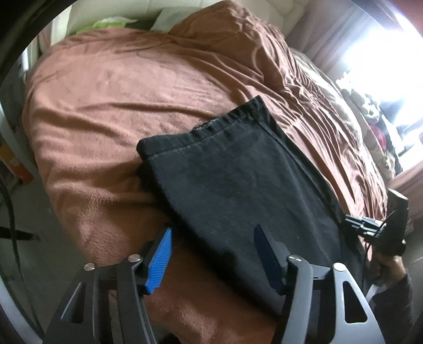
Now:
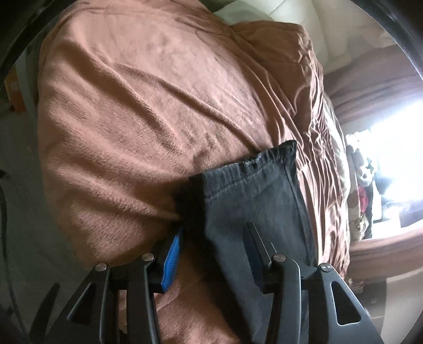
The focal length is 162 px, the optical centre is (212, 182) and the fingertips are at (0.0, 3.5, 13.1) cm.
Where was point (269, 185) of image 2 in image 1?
[237, 142]
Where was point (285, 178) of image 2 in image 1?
[263, 133]
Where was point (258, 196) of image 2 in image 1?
[223, 153]
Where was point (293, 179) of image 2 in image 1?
[276, 132]
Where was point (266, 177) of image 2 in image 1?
[231, 136]
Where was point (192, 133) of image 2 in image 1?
[146, 128]
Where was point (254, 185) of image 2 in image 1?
[215, 144]
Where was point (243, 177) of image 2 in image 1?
[198, 140]
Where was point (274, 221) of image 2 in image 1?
[256, 173]
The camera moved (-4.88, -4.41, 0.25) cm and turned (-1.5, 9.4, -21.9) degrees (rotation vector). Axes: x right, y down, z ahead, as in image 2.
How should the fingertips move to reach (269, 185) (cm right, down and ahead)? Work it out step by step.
In image 1: (237, 142)
Lens distortion: small
Without the rotation = (237, 142) rotated by (1.5, -9.4, 21.9) degrees = (225, 145)
Parallax in x = 225 - 269 = -44 px
Pixels from centre = 225 - 212 = 13 px
Depth = (focal length × move right - pixels from centre × move ahead) / parallax = (162 × (-4.88) - 13 × 0.25) / (-44) = (-790.56 - 3.25) / (-44) = -793.81 / (-44) = 18.0 cm
Right of the camera ≈ 6.6 cm
Down from the camera ≈ 0.4 cm
Offset = (right, down, depth) - fingertips = (6.6, 0.4, 18.0) - (0.0, 3.5, 13.1) = (6.6, -3.1, 4.9) cm
Is that point where the fingertips would close? no
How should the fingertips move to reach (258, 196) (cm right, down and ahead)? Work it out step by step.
In image 1: (223, 153)
Lens distortion: small
Without the rotation = (223, 153) rotated by (1.5, -9.4, 21.9) degrees = (208, 150)
Parallax in x = 208 - 258 = -50 px
Pixels from centre = 208 - 212 = -4 px
Depth = (focal length × move right - pixels from centre × move ahead) / parallax = (162 × (-4.88) - (-4) × 0.25) / (-50) = (-790.56 - (-1)) / (-50) = -789.56 / (-50) = 15.8 cm
Right of the camera = (x - centre x) × depth / focal length = (258 - 212) × 15.8 / 162 = 4.5 cm
Down from the camera = (y - centre y) × depth / focal length = (196 - 182) × 15.8 / 162 = 1.4 cm
Offset = (right, down, depth) - fingertips = (4.5, 1.4, 15.8) - (0.0, 3.5, 13.1) = (4.5, -2.1, 2.7) cm
Is that point where the fingertips would close? no
